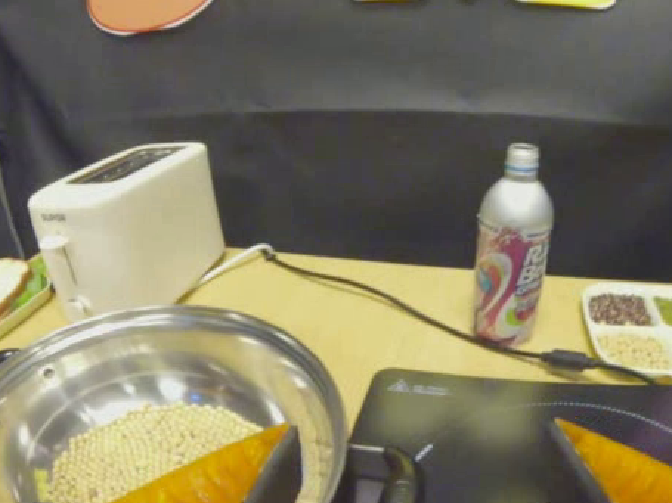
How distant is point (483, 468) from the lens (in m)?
0.24

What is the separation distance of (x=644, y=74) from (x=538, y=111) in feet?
0.53

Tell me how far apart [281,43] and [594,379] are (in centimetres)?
61.2

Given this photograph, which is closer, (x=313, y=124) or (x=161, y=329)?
(x=161, y=329)

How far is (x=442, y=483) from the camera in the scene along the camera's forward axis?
0.771 ft

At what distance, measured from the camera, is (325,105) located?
64.2 cm

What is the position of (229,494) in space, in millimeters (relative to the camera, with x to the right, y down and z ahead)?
(-30, 70, 106)

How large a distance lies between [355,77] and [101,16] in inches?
18.78

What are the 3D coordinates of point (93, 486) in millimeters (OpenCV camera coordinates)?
(-180, 184, 266)

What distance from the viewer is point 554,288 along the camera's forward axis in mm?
508

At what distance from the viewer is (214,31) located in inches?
24.66

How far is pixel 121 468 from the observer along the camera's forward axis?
28.4 centimetres

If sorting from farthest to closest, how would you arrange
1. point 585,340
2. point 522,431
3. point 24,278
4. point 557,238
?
point 557,238 > point 24,278 > point 585,340 > point 522,431

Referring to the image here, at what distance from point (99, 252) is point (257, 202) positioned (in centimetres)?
35.0

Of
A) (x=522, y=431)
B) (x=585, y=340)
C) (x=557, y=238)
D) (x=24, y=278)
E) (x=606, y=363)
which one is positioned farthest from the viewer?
(x=557, y=238)

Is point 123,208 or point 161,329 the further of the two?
point 123,208

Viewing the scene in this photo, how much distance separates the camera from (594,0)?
468 millimetres

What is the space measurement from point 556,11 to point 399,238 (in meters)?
0.43

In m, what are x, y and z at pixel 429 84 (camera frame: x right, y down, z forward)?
(0.118, -0.254, 0.592)

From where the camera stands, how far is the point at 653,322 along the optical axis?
1.318 ft

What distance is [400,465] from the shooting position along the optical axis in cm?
23.1

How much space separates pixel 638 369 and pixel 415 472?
24.7cm

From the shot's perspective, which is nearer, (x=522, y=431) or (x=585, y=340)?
(x=522, y=431)
